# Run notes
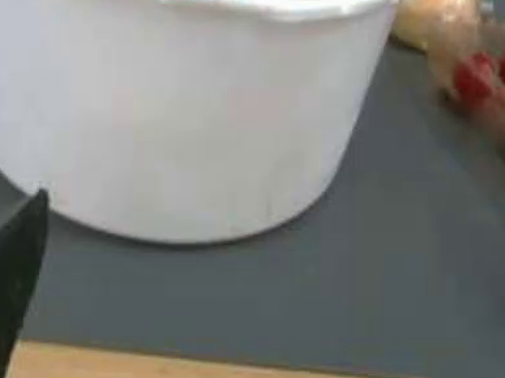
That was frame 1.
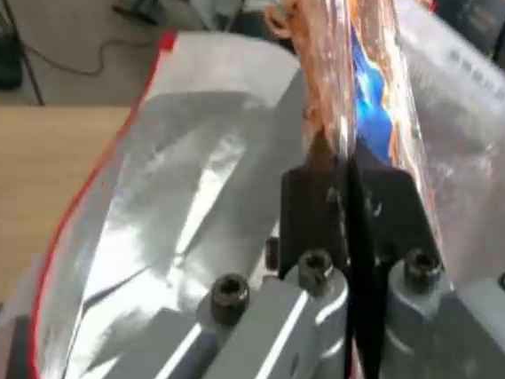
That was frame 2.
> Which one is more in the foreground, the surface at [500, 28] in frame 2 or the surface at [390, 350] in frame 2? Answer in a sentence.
The surface at [500, 28] in frame 2 and the surface at [390, 350] in frame 2 differ in depth, and the closer of them is the surface at [390, 350] in frame 2.
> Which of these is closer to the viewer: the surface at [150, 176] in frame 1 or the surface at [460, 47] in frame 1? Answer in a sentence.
The surface at [150, 176] in frame 1 and the surface at [460, 47] in frame 1 differ in depth, and the closer of them is the surface at [150, 176] in frame 1.
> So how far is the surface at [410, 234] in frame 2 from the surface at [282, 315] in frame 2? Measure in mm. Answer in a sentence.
distance from the surface at [410, 234] in frame 2 to the surface at [282, 315] in frame 2 is roughly 40 mm
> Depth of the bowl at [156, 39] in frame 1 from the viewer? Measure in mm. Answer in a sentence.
Seen from the camera, the bowl at [156, 39] in frame 1 lies at a depth of 213 mm.
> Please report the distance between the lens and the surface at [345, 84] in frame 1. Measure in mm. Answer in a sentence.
From the look of it, the surface at [345, 84] in frame 1 is 257 mm from the camera.
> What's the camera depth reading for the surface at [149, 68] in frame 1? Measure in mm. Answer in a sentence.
Looking through the camera, the surface at [149, 68] in frame 1 is about 220 mm away.
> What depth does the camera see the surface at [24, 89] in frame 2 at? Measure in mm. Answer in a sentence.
The image puts the surface at [24, 89] in frame 2 at a depth of 1914 mm.
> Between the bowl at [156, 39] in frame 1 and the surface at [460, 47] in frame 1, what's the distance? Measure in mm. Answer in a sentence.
The actual distance between the bowl at [156, 39] in frame 1 and the surface at [460, 47] in frame 1 is close to 271 mm.
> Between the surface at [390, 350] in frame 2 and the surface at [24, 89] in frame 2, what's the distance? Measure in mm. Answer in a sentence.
Between the surface at [390, 350] in frame 2 and the surface at [24, 89] in frame 2, the distance is 2099 mm.
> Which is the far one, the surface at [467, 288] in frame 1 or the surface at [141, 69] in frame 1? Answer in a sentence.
Of the pair the surface at [467, 288] in frame 1 and the surface at [141, 69] in frame 1, the one farther out is the surface at [467, 288] in frame 1.
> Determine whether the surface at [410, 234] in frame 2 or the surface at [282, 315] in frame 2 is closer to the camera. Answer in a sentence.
Checking the surface at [410, 234] in frame 2 against the surface at [282, 315] in frame 2, the one with less depth is the surface at [282, 315] in frame 2.
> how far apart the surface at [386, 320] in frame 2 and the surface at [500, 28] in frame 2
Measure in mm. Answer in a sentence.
Taking depth into account, the surface at [386, 320] in frame 2 and the surface at [500, 28] in frame 2 are 1442 mm apart.
